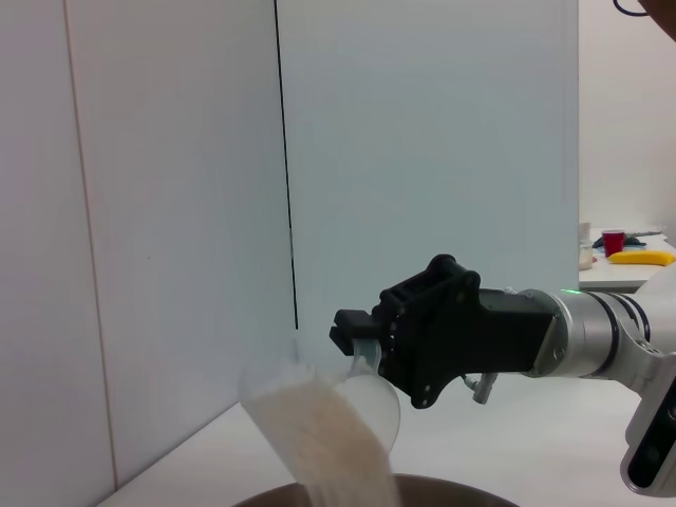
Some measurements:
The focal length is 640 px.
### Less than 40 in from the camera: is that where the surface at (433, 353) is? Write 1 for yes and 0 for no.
1

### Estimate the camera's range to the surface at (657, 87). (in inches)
95.8 in

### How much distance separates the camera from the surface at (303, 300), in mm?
970 mm

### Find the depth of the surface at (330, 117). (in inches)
35.5 in

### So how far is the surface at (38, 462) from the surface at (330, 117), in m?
0.570 m

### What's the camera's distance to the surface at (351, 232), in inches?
36.3 in

